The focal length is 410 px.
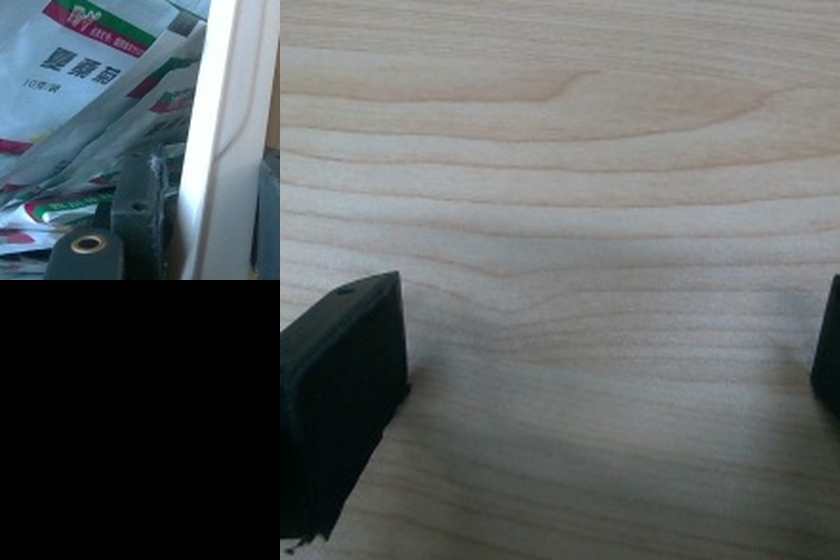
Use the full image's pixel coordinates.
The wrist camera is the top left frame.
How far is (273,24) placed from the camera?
0.308ft

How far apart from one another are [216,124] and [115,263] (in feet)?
0.119

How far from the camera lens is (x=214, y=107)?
0.281 ft

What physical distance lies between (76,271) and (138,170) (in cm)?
3.3

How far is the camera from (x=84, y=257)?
0.217ft

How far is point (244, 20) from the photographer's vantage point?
0.295ft

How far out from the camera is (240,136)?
0.286 ft

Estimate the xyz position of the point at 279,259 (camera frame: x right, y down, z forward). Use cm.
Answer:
(2.6, 2.2, 7.4)

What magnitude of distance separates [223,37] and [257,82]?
12mm

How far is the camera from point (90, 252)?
0.068m

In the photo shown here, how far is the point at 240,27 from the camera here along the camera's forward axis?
89 millimetres

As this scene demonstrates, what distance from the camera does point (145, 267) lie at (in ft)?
0.250

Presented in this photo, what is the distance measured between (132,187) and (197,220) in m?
0.015

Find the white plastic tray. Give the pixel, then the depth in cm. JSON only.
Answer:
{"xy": [231, 130], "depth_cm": 8.6}

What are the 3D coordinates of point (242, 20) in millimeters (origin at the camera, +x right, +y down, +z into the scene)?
(22, -26, 90)
